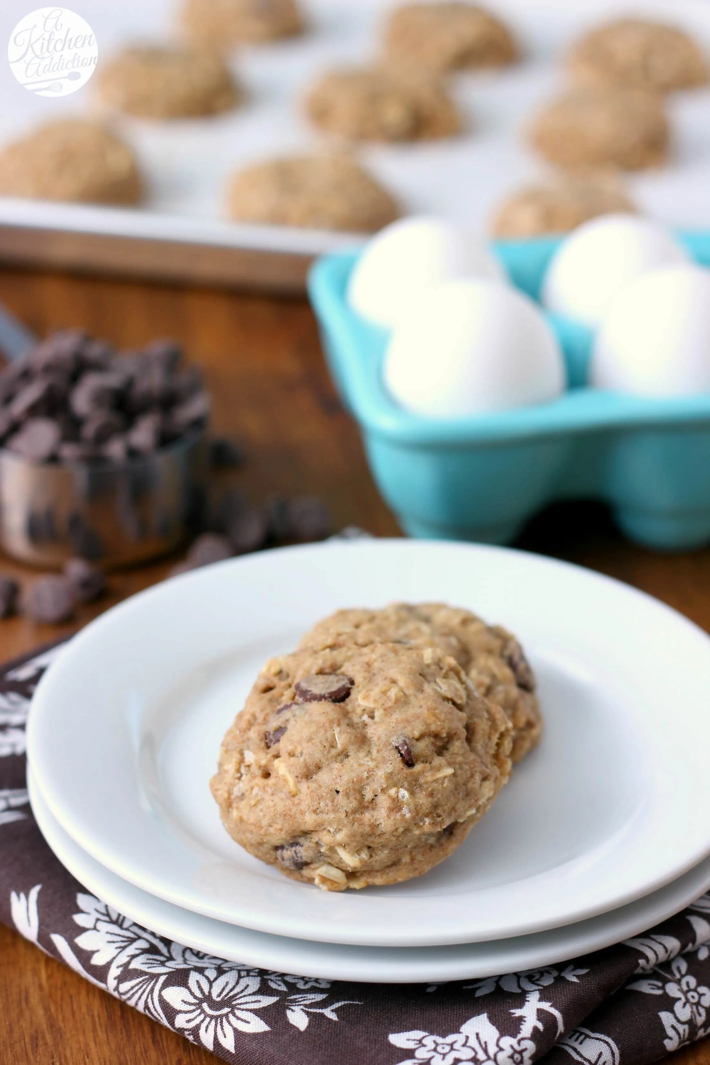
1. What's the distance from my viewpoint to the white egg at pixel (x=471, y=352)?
44.7 centimeters
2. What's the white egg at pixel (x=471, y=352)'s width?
4.4 centimeters
